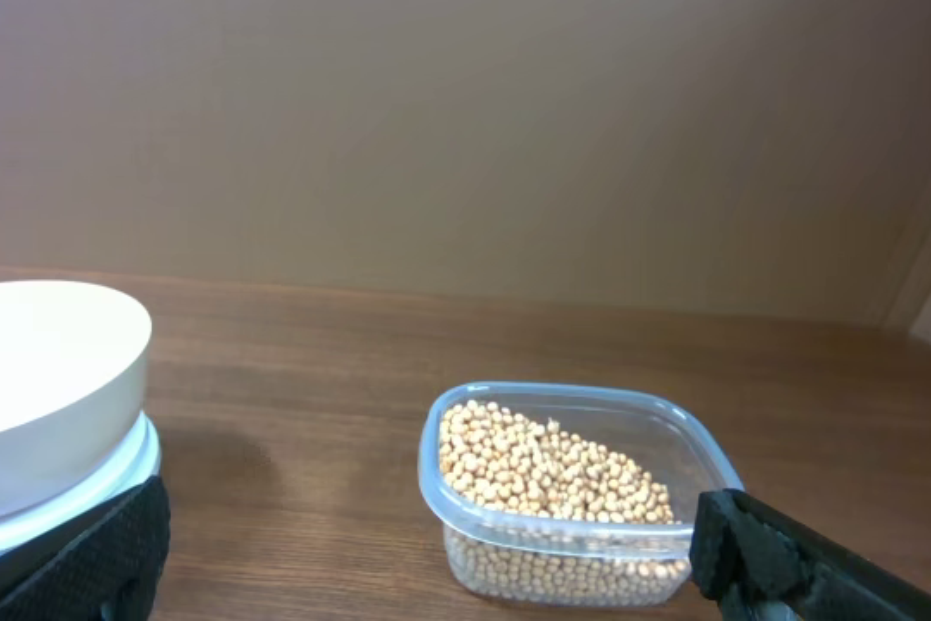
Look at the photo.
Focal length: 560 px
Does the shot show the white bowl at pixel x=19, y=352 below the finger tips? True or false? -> false
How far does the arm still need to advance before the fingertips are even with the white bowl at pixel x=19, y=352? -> 23.4 cm
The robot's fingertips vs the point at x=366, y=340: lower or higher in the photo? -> lower
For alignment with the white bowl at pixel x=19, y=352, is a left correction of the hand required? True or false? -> true
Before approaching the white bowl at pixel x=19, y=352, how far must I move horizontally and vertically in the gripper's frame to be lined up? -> left: 26.9 cm, down: 9.9 cm
